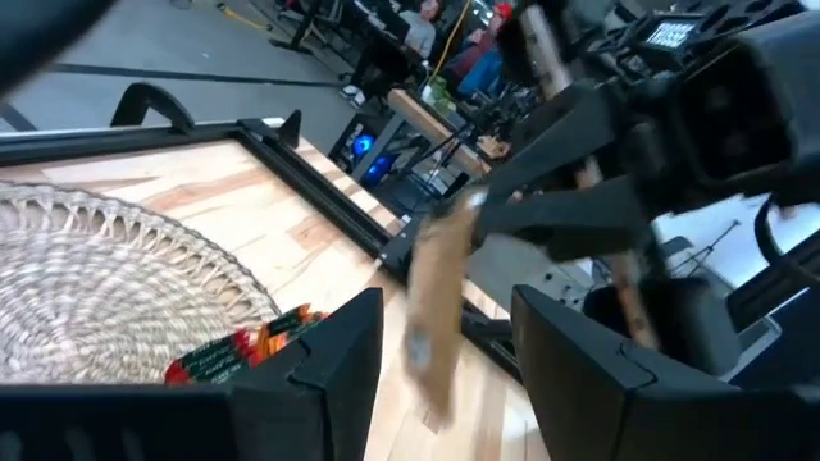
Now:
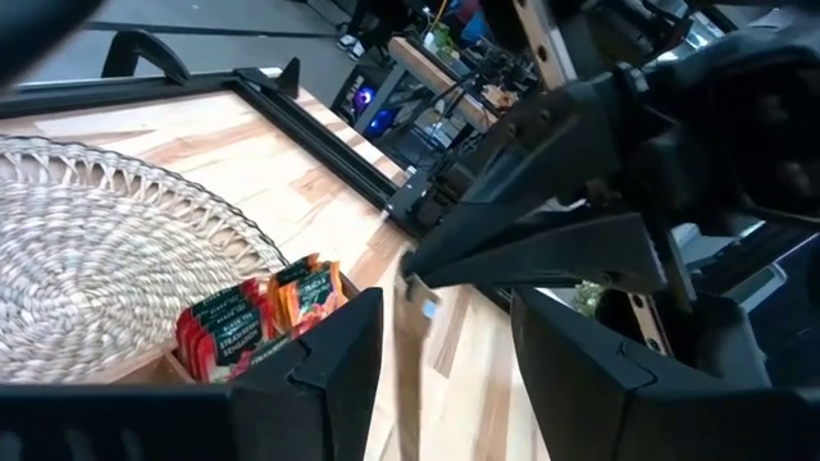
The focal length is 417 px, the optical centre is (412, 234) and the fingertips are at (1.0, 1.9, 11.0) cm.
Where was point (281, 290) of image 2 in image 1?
[271, 340]
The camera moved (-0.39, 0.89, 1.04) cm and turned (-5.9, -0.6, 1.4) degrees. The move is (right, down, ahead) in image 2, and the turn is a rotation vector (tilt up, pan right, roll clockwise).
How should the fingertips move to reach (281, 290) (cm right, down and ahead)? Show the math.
Match in image 1: (271, 340)
Lens distortion: small
Without the rotation = (271, 340) rotated by (5.9, 0.6, -1.4) degrees = (281, 298)
Parallax in y = 298 − 290 = 8 px, too small to triangulate
Depth ≈ 32.0 cm
Right of the camera = (x − centre x) × depth ÷ focal length = (281 − 412) × 32.0 ÷ 417 = -10.1 cm
Down from the camera = (y − centre y) × depth ÷ focal length = (290 − 234) × 32.0 ÷ 417 = 4.3 cm
Offset = (right, down, depth) − fingertips = (-10.1, 4.3, 32.0) − (1.0, 1.9, 11.0) = (-11.1, 2.4, 21.0) cm
Between the fingers? no
